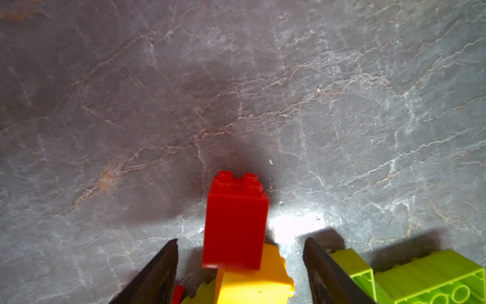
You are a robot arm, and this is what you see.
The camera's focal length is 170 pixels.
Swiping on a touchscreen showing this image from the green brick @ (431, 279) straight over to the red brick @ (235, 223), would the swipe go right or left? Return JSON.
=> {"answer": "left"}
Viewing this image upside down (turned, not mirrored), which side of the green brick @ (431, 279) is the red brick @ (235, 223) on, left or right? Return JSON.
=> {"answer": "right"}
Which of the red brick @ (235, 223) or the yellow brick @ (252, 284) has the larger y coordinate if y increases downward in the image? Return JSON.
=> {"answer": "the yellow brick"}
